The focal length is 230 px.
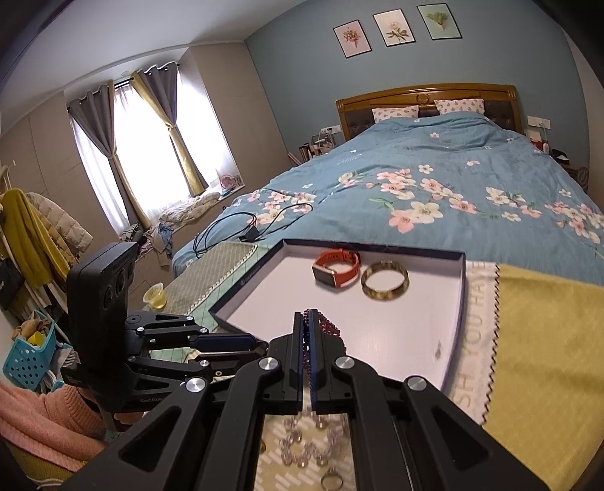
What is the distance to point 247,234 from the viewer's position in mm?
821

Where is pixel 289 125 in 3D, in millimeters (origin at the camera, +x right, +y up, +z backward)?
(-172, 1722, -2568)

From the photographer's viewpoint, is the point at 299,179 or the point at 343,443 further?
the point at 299,179

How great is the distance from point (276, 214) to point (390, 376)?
0.811m

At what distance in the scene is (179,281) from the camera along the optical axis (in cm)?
48.2

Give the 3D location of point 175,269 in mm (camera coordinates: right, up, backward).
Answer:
(-615, -37, -998)

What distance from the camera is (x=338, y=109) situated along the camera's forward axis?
6.694ft

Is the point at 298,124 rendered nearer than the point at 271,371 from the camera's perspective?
No

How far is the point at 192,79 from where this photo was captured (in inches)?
71.16

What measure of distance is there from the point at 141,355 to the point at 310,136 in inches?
113.37

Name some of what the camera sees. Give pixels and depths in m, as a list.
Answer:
- headboard [427, 94]: 1.413 m

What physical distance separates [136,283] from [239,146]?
180.0 cm

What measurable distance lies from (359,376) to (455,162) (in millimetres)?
1068

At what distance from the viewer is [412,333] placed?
214 millimetres

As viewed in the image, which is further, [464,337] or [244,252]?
[244,252]

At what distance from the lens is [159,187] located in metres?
2.079

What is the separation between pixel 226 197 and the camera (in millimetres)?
2352

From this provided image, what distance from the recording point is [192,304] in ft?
1.281
